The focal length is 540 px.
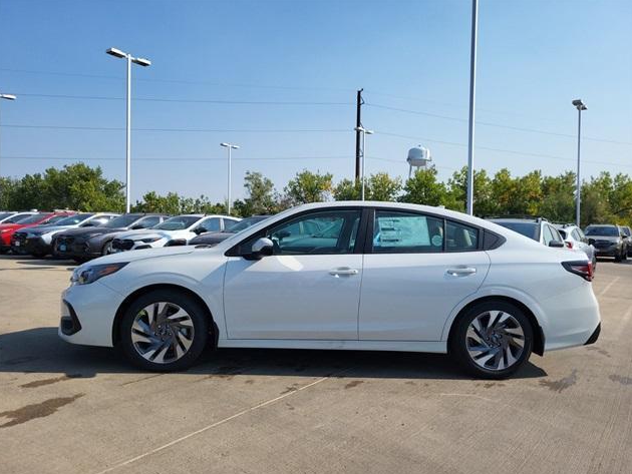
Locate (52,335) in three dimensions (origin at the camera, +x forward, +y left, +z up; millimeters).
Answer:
(6354, 3125, -1167)

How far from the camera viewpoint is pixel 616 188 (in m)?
56.9

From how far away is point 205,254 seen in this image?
5.04m

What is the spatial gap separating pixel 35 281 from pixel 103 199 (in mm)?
53765

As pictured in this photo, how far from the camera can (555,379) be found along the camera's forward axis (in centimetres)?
504

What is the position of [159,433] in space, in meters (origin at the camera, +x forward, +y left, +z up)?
(3.63, 1.06, -1.33)

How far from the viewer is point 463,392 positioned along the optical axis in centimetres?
456

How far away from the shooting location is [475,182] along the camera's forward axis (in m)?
48.2

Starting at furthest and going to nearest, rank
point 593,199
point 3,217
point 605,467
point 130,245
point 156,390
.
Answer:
point 593,199 > point 3,217 > point 130,245 > point 156,390 > point 605,467

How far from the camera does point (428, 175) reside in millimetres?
39059

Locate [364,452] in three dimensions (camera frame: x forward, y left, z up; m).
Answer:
(3.39, -0.31, -1.37)

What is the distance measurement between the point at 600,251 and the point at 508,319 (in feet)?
69.6

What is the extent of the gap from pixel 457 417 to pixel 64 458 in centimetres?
270

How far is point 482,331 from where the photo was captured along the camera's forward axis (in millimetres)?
4860

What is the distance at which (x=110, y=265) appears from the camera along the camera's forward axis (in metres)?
5.00

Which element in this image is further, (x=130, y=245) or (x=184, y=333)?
(x=130, y=245)

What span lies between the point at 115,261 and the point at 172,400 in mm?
1536

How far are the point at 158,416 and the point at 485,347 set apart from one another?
9.44ft

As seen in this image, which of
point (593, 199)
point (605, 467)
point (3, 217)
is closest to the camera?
point (605, 467)

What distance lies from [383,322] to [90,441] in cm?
254

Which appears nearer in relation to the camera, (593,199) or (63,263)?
(63,263)

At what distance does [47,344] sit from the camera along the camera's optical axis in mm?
5936

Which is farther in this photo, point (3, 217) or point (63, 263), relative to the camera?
point (3, 217)
